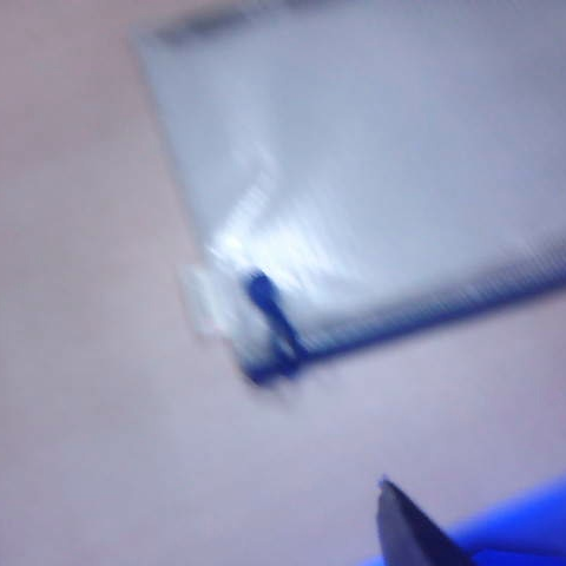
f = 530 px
From the end effector fingertips to the small white tag located at (208, 305) it is 19.7 centimeters.
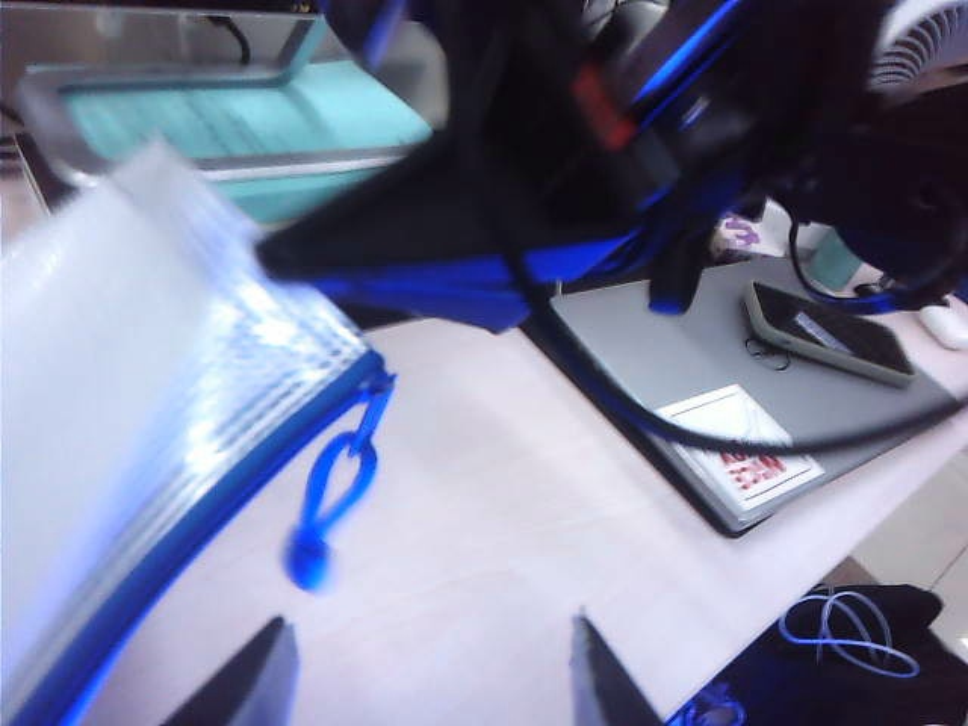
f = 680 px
From the end effector fingertips to the laptop located at (710, 424) it is 43.4 centimeters.
